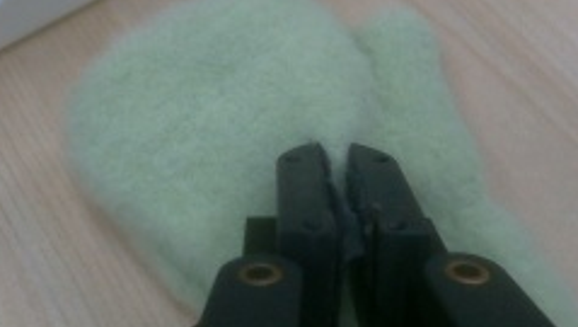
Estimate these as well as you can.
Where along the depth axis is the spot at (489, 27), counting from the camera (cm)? 14.2 cm.
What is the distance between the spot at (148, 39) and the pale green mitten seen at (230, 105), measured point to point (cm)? 3.6 cm.
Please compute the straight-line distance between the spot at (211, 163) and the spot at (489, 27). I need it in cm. 8.7 cm.
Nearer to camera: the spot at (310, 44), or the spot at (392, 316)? The spot at (392, 316).
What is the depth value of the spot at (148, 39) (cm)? 13.4 cm.
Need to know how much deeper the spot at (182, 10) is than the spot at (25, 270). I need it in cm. 2.2 cm.
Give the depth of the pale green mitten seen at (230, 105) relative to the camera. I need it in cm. 11.4 cm.
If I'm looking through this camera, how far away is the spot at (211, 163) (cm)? 10.6 cm.
